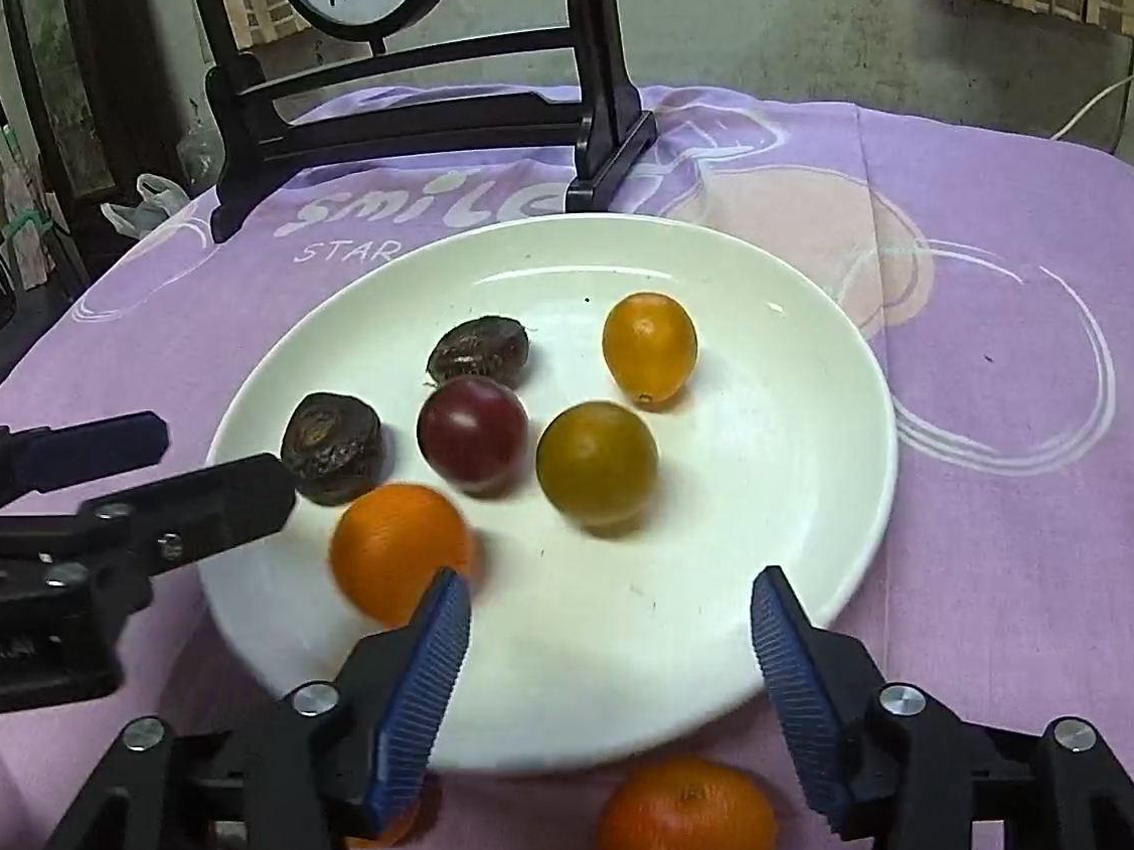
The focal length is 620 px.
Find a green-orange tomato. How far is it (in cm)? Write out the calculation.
Position in the image: (597, 463)
Opposite edges: (591, 529), (602, 401)
Size in pixels = √((602 − 591)² + (529 − 401)²) = 128 px
Real size ≈ 3.9 cm
Distance from the camera = focal length × real size ÷ size in pixels = 620 × 3.9 ÷ 128 = 18.9 cm
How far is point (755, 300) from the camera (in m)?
0.254
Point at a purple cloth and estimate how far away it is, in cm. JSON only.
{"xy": [1063, 543], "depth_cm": 17.0}
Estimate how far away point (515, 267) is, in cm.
29.8
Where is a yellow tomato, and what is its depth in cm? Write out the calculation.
Position in the image: (650, 347)
Opposite edges: (622, 298), (680, 396)
Size in pixels = √((680 − 622)² + (396 − 298)²) = 114 px
Real size ≈ 4.2 cm
Distance from the camera = focal length × real size ÷ size in pixels = 620 × 4.2 ÷ 114 = 22.8 cm
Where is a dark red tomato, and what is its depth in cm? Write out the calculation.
Position in the image: (474, 436)
Opposite edges: (472, 375), (472, 496)
Size in pixels = 496 − 375 = 121 px
Real size ≈ 4.1 cm
Distance from the camera = focal length × real size ÷ size in pixels = 620 × 4.1 ÷ 121 = 21.0 cm
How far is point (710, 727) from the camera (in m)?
0.158
